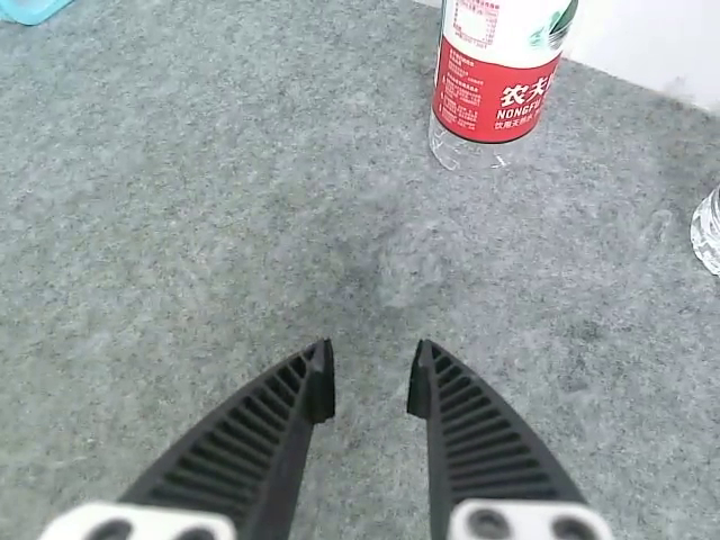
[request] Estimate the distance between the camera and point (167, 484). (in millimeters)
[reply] 81
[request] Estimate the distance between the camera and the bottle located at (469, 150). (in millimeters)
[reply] 287
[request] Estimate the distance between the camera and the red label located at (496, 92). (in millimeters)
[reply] 248
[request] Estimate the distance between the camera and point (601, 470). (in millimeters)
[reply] 235
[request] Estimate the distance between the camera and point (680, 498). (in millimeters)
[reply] 229
